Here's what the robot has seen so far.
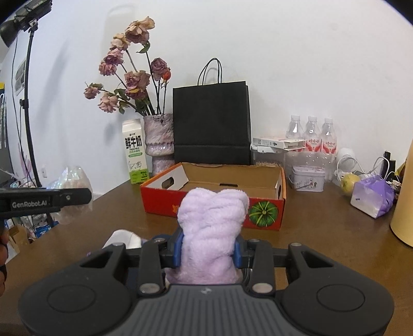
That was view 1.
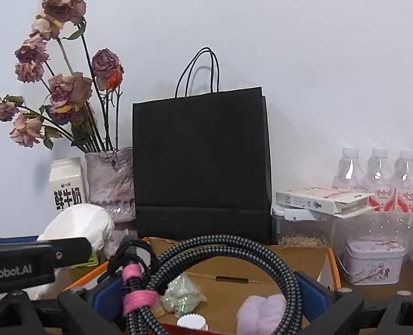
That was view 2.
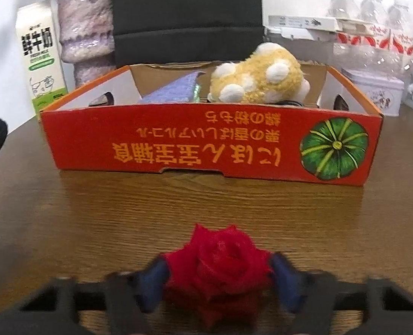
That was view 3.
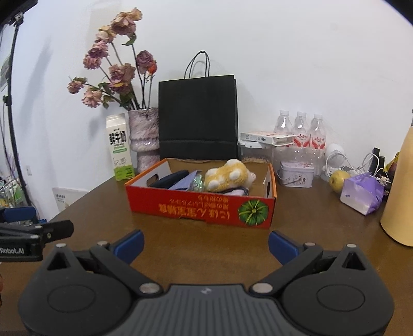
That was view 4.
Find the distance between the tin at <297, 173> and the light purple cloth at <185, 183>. 0.329 meters
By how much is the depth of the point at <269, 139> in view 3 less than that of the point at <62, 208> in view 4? 0.842 meters
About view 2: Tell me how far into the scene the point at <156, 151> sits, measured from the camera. 0.498 meters
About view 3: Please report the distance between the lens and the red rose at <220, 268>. 0.117 meters
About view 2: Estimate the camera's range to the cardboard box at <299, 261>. 0.403 meters
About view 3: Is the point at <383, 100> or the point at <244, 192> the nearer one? the point at <244, 192>
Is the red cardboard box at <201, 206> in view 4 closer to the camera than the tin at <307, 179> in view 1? yes
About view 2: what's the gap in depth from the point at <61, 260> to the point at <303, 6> 0.361 meters
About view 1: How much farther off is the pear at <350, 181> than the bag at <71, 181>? 0.266 meters
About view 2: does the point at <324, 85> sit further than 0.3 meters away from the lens yes
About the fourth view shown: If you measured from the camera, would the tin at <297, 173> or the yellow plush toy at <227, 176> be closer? the yellow plush toy
